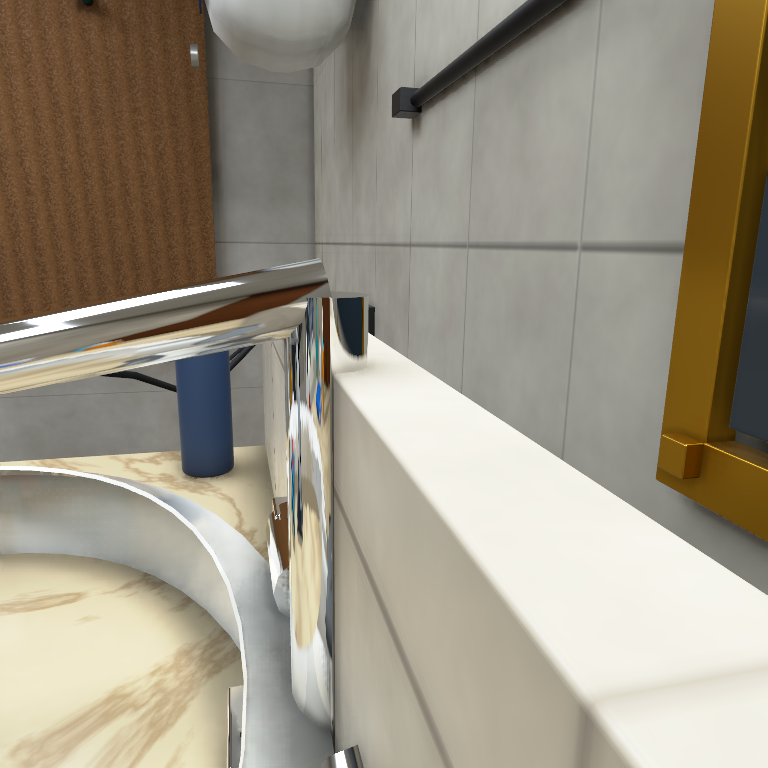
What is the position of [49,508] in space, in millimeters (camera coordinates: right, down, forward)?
(-326, 121, 587)

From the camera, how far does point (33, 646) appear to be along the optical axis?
17.97 inches

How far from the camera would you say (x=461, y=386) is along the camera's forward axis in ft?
3.064

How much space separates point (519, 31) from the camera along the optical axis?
682 millimetres

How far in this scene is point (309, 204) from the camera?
2.451 metres

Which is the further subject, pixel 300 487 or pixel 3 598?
pixel 3 598

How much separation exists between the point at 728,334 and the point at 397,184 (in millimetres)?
943

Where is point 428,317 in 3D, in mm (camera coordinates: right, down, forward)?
(80, -119, 1079)

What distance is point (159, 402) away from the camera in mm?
2483

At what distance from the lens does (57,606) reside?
0.507 metres

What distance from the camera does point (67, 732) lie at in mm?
377

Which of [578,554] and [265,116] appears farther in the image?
[265,116]

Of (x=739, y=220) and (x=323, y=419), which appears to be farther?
(x=739, y=220)

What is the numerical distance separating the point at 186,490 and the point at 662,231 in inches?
23.42

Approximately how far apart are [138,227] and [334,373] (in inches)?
89.80

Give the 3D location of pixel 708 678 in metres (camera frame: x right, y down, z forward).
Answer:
(0.039, 0.036, 0.073)

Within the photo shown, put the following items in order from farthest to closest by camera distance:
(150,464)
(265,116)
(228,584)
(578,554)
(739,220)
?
(265,116) > (150,464) > (739,220) > (228,584) > (578,554)

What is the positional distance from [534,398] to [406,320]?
0.548 metres

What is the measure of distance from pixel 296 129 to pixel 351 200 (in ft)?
2.803

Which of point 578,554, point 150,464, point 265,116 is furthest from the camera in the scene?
point 265,116

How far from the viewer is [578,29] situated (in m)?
0.588

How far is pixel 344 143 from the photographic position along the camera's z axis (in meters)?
1.784

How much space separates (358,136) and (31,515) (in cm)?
130.1
